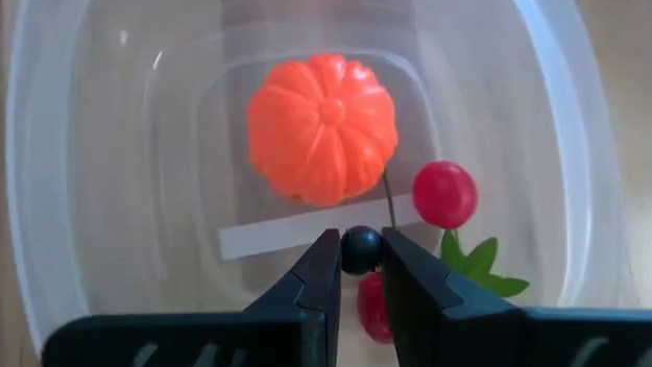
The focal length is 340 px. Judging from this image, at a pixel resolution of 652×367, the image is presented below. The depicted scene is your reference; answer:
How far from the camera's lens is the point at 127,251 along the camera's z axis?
0.134 metres

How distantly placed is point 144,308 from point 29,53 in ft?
0.369

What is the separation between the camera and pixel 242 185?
0.141m

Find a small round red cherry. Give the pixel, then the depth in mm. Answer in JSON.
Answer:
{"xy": [444, 193], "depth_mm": 131}

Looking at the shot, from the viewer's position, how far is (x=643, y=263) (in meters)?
0.158

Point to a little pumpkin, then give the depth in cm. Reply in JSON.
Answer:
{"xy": [322, 127], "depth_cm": 10.6}

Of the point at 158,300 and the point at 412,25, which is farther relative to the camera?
the point at 412,25

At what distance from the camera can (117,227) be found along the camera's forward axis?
0.135 m

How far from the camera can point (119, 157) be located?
13.8 centimetres

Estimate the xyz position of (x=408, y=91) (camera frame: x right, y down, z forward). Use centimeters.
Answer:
(3.8, -4.2, 15.4)

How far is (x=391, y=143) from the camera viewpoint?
0.117 meters

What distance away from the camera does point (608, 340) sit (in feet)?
0.115

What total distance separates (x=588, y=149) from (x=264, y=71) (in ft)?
0.515

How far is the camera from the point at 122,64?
14.1 centimetres

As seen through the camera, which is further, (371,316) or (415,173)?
(415,173)

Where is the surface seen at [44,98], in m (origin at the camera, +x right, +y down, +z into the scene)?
(-0.112, -0.034, 0.136)

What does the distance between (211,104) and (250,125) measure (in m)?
0.039

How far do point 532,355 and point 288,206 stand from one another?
112mm
